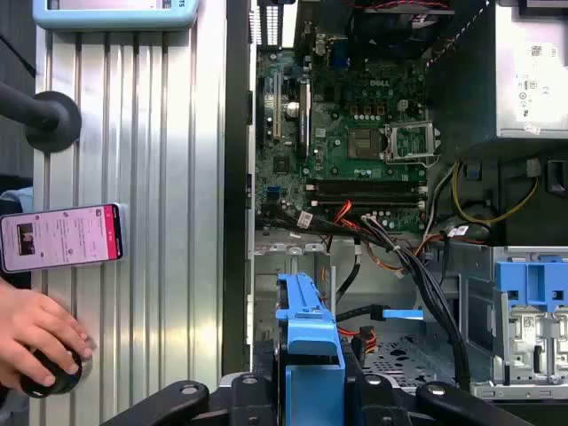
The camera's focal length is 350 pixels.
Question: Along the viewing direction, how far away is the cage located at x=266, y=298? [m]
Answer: 0.478m

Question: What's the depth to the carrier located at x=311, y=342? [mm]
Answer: 123mm

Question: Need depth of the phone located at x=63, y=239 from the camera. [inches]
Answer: 18.3in

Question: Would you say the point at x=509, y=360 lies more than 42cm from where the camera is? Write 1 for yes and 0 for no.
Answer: 0

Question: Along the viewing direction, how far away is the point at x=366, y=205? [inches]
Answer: 18.3in

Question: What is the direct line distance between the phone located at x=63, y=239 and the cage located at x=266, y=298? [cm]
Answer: 28.3cm

